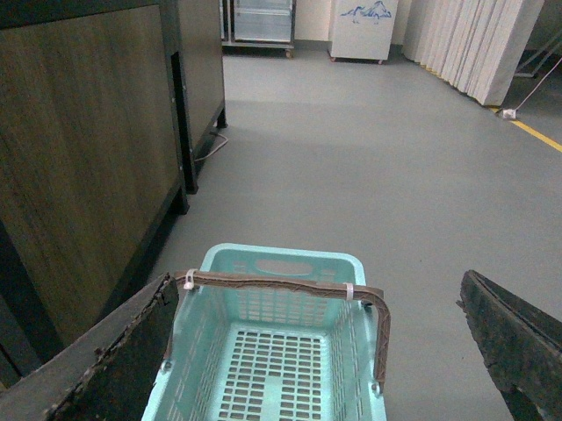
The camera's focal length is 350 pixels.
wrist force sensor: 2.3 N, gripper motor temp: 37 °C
For the surface at x=298, y=305 and the dark wooden cabinet near x=80, y=167, how much farther from the camera is the first in mm? -> That's about 159 millimetres.
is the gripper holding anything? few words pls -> Nothing between the fingers
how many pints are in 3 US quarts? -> There are 6 US pints in 3 US quarts.
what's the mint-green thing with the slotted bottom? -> It's an open plastic basket.
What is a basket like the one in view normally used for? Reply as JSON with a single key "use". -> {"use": "holding and carrying items"}
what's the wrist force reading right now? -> The wrist force sensor reads 2.3 N.
